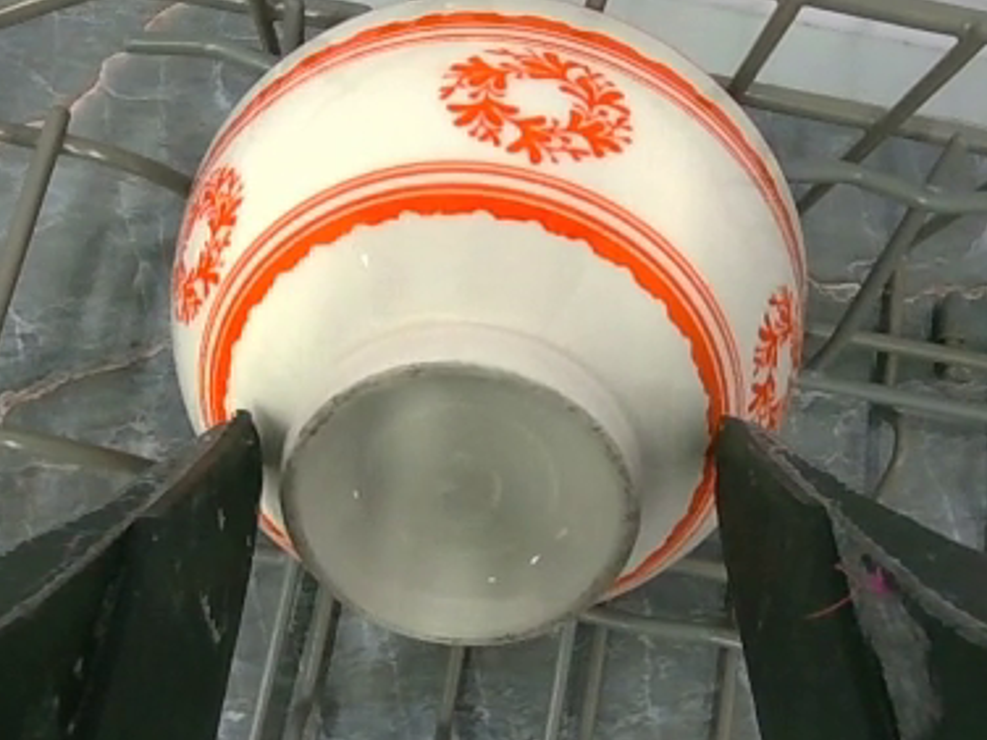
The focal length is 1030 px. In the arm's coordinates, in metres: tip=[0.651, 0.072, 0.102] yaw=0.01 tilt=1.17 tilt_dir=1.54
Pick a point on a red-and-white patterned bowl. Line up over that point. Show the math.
Red-and-white patterned bowl: at (489, 271)
Going straight down, the gripper lands at: (486, 449)
Gap right in the image: about -0.002 m
Gap up in the image: about 0.020 m
Image right, in the arm's axes = (cos(yaw), sin(yaw)) = (cos(0.01), sin(0.01)) = (1.000, 0.010)
Image up, in the arm's axes = (-sin(yaw), cos(yaw)) = (-0.010, 1.000)
Move = gap right * image right + gap up * image up = -0.002 * (1.000, 0.010) + 0.020 * (-0.010, 1.000) = (-0.002, 0.020) m
Goal = tip + move = (0.651, 0.072) + (-0.002, 0.020) = (0.649, 0.092) m
Distance to move = sqrt((-0.002)^2 + 0.020^2) = 0.02010 m
Lined up before moving (within 0.02 m)? 0.02010 >= 0.02, so no
